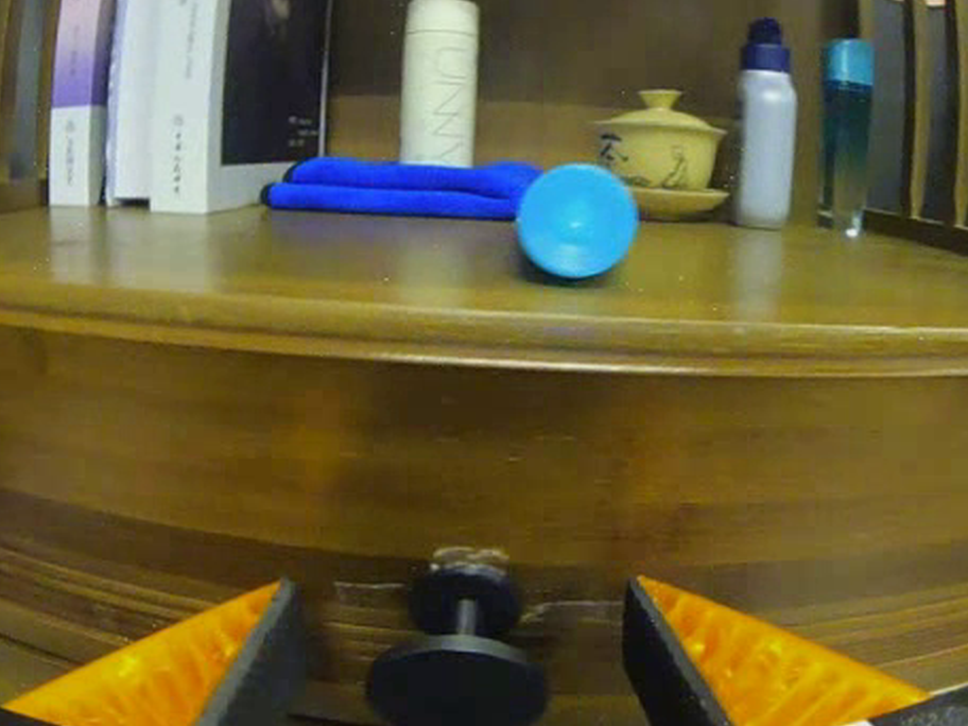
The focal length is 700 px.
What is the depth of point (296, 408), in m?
0.146
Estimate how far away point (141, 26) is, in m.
0.314
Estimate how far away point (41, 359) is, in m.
0.150
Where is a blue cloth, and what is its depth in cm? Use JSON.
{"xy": [332, 183], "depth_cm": 34.9}
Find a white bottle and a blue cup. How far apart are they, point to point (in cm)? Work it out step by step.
White bottle: pixel (436, 20), depth ~ 36.7 cm
Blue cup: pixel (578, 215), depth ~ 17.8 cm
Difference in the image plane ~ 16.3 cm
Depth difference = 36.7 - 17.8 = 18.9 cm
Total distance = sqrt(difference in the image plane**2 + depth difference**2) = sqrt(16.3**2 + 18.9**2) = 25.0 cm
